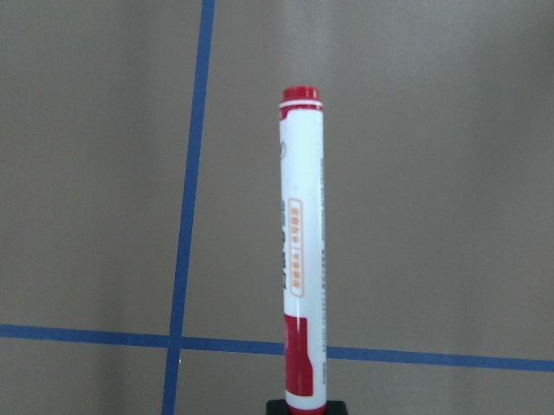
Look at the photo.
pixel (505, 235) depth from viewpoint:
35 cm
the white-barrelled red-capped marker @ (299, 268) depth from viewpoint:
13 cm
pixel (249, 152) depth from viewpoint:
33 cm
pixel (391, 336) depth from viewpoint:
34 cm
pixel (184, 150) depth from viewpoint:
32 cm
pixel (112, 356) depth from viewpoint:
32 cm
